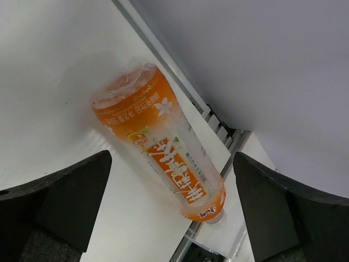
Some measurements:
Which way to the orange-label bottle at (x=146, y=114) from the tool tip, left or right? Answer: left
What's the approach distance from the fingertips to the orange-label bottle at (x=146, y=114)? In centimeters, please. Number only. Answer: 3.0
